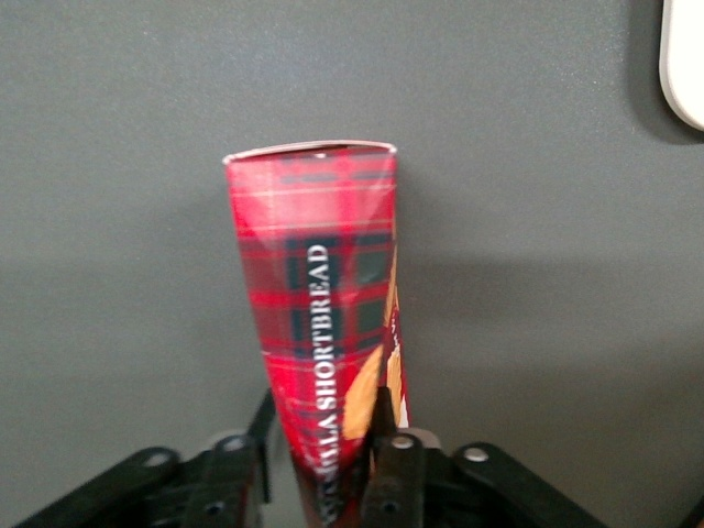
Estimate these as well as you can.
Find the distance between the spot at pixel (x=593, y=245) and the camera.
(a) 207 millimeters (b) 407 millimeters
(a)

What depth does the camera see the spot at pixel (x=207, y=413) at?
(a) 116 millimeters (b) 224 millimeters
(b)

If I'm looking through this camera, how far away is the grey tabletop located at (x=527, y=220)?
(a) 204 millimeters (b) 117 millimeters
(a)

